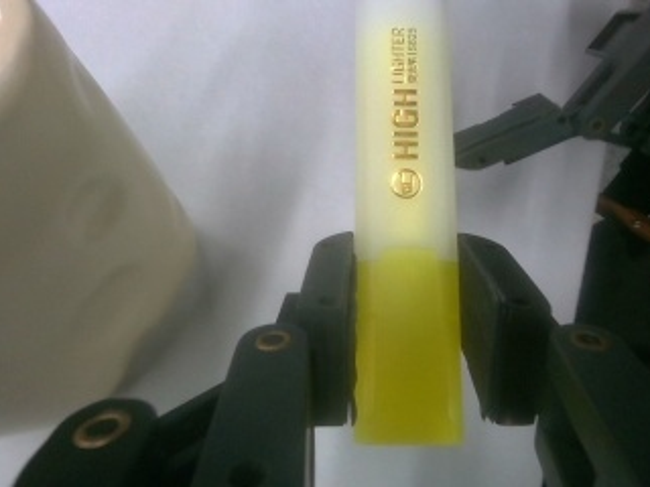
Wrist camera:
Can you see whether the point at (342, 108) or the cup wall at (37, 232) is farther from the camera? point at (342, 108)
Can you see whether the point at (602, 47) or the paler barrel at (405, 122) is farther from the camera? point at (602, 47)
Can you see whether the point at (378, 55) or the point at (232, 29) is farther from the camera? point at (232, 29)
Can you see whether the point at (187, 266) or the point at (92, 179) is farther from the camera? point at (187, 266)
What's the distance to the point at (445, 443) from the camera position (cm)? 7.8
Based on this photo, what's the distance between the cup wall at (37, 232) and the paler barrel at (405, 122) (cm)? 7.2
